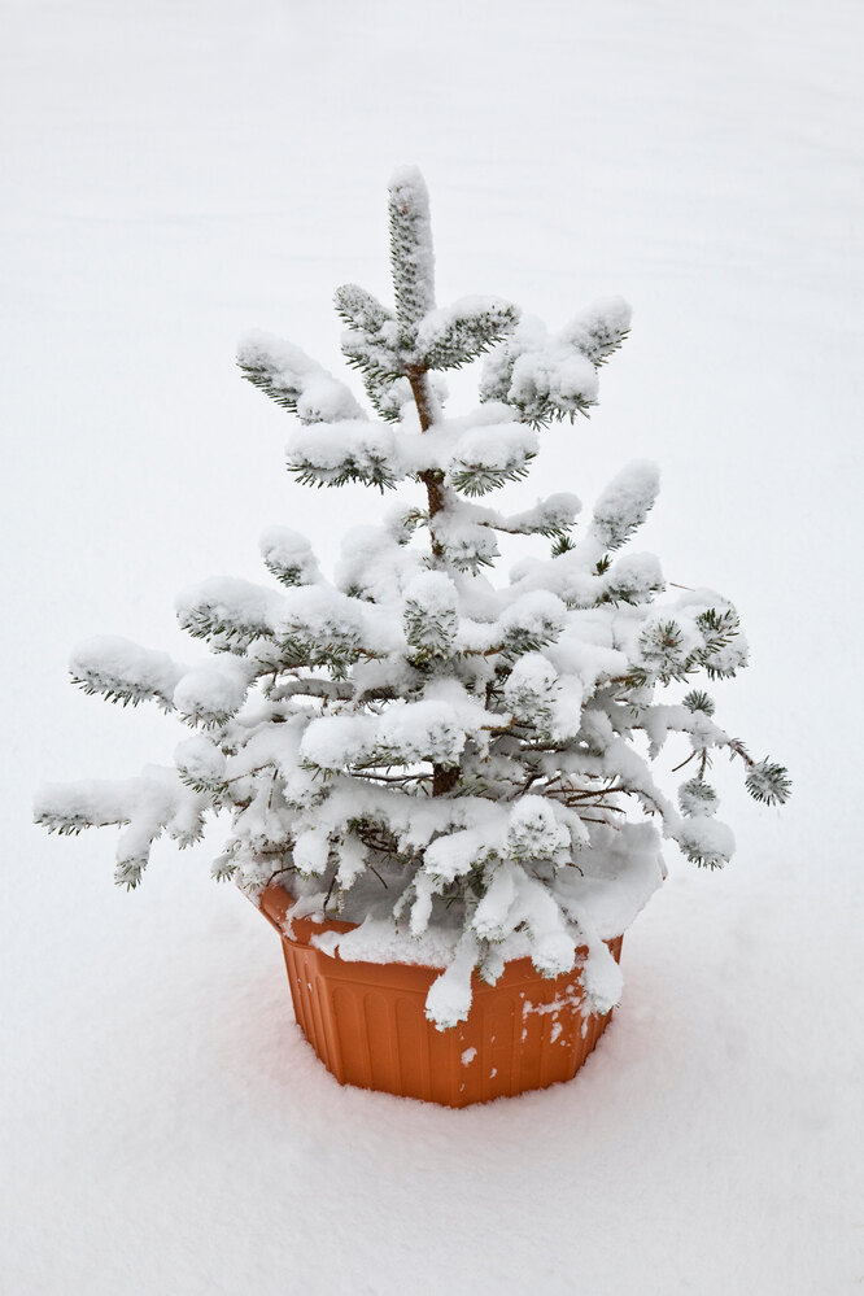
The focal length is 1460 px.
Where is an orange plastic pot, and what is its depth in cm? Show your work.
Location: (404, 1035)
Edge pixels: (292, 991), (588, 1054)
Apparent span = sqrt((588 - 292)**2 + (1054 - 991)**2) = 303 px
True span ~ 28.0 cm
Depth = focal length * true span / apparent span = 1460 * 28.0 / 303 = 134.9 cm
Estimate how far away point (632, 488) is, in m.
1.23
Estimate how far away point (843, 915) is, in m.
1.62
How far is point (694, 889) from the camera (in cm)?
170.3
